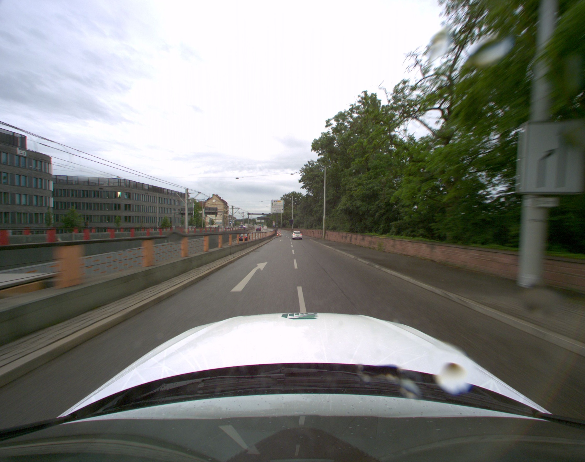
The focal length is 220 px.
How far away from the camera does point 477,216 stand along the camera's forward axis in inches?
346

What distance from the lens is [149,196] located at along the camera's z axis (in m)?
76.9

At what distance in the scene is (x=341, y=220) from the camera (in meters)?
34.4

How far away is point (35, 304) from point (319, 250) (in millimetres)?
15101

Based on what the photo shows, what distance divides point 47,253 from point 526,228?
2199 centimetres

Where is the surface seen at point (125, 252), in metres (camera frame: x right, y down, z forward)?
(-13.23, 1.75, 16.92)

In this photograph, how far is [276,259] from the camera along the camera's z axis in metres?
11.6

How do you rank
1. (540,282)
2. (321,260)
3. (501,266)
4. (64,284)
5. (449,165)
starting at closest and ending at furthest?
1. (64,284)
2. (540,282)
3. (501,266)
4. (449,165)
5. (321,260)

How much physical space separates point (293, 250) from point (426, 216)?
9851 millimetres

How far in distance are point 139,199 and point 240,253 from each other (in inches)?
3030

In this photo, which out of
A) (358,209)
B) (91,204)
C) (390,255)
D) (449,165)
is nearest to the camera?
(449,165)

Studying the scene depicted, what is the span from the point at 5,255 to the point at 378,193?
22490 mm

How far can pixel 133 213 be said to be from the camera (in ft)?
230

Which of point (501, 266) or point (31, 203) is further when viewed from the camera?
point (31, 203)

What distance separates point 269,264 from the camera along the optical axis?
9908 millimetres

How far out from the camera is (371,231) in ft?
73.0

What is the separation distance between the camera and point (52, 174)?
1948 inches

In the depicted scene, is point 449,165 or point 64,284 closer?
point 64,284

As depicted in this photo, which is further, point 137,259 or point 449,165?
point 137,259

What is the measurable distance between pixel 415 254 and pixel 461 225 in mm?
2476

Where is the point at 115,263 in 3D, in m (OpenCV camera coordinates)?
(-13.12, 2.39, 15.85)

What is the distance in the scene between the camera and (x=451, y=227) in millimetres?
10908

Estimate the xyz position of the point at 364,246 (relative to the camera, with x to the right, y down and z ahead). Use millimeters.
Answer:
(5720, 1401, 18537)
